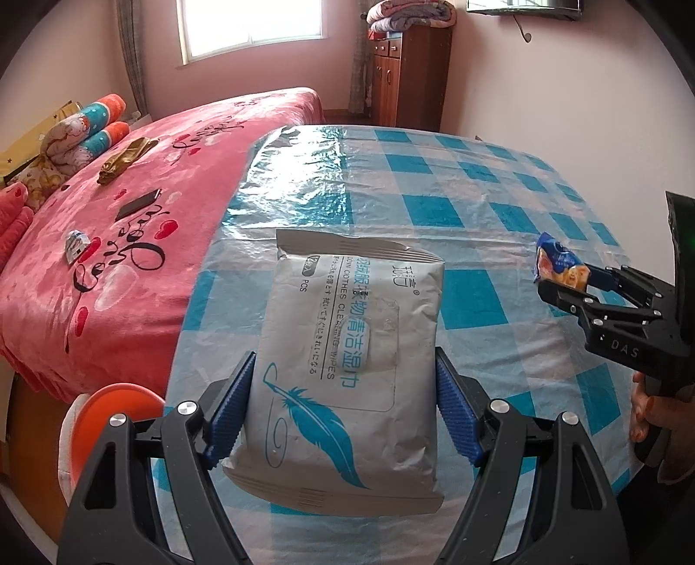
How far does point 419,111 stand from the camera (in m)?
1.38

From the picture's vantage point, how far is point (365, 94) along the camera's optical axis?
2067mm

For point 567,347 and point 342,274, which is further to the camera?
point 567,347

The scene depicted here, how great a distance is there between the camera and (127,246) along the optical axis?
0.39m

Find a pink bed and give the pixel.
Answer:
[109,243]

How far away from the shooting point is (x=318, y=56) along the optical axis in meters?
1.81

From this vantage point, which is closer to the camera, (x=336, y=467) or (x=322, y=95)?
(x=336, y=467)

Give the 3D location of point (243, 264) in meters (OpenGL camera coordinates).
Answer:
(-0.080, 0.016, -0.204)

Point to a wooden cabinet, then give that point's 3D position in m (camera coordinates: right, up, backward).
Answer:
(408, 78), at (0.382, 1.218, -1.196)

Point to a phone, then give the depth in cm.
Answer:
(137, 204), 49.9 cm

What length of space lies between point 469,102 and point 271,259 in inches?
56.52

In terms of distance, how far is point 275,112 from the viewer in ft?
2.75

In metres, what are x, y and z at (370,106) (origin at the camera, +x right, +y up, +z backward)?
(0.258, 1.684, -2.121)

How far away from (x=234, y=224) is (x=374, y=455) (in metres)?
0.23

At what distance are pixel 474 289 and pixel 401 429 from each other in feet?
0.48

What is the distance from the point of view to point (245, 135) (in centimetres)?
67.1

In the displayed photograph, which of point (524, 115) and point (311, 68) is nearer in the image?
point (524, 115)

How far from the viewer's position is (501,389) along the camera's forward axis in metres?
0.14

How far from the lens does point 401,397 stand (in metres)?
0.10

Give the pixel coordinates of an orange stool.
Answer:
(111, 409)

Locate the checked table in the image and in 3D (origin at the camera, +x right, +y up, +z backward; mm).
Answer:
[434, 208], at (97, 80, -264)

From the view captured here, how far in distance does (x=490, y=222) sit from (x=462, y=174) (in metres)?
0.11
